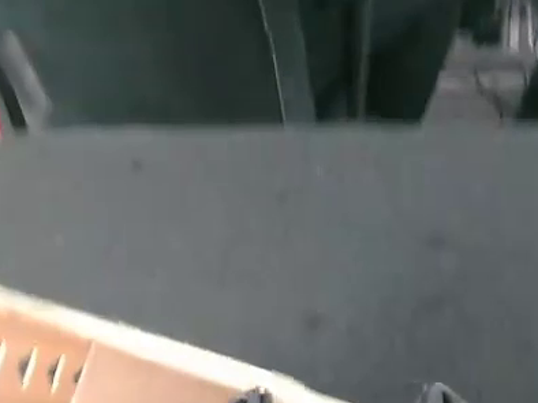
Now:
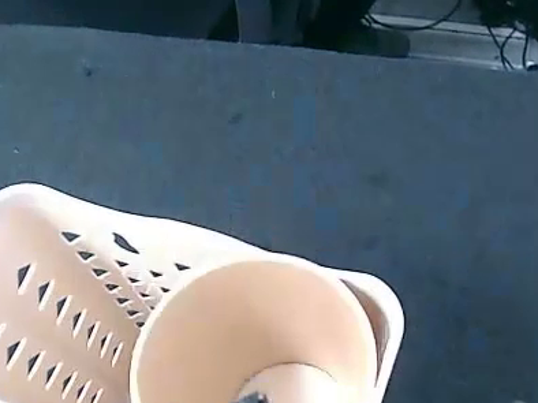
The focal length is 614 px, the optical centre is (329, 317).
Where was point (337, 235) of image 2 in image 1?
[390, 294]
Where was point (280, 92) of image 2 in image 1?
[325, 160]
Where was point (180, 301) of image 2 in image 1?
moved
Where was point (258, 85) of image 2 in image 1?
[302, 155]
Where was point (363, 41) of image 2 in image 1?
hidden
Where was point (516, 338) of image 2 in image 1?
out of view
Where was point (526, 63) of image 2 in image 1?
out of view
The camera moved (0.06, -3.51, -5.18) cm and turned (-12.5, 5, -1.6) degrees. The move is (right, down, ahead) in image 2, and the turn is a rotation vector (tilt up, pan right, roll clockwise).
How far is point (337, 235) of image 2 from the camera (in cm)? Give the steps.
In image 1: (390, 294)
Lens distortion: small
Corrected for the turn = (390, 294) rotated by (12.5, -5, 1.6) degrees = (340, 158)
Shift in y = 158 − 235 = -77 px
Pixels from centre = 158 − 317 = -159 px
Depth = (focal length × move down − pixels from centre × move ahead) ÷ shift = (614 × (-3.51) − (-159) × (-5.18)) ÷ (-77) = (-2155.14 − 823.62) ÷ (-77) = -2978.76 ÷ (-77) = 38.7 cm
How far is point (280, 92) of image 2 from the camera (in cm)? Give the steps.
In image 1: (325, 160)
Lens distortion: small
Corrected for the turn = (325, 160) rotated by (12.5, -5, 1.6) degrees = (275, 4)
Shift in y = 4 − 92 = -88 px
Pixels from centre = 4 − 317 = -313 px
Depth = (focal length × move down − pixels from centre × move ahead) ÷ shift = (614 × (-3.51) − (-313) × (-5.18)) ÷ (-88) = (-2155.14 − 1621.34) ÷ (-88) = -3776.48 ÷ (-88) = 42.9 cm
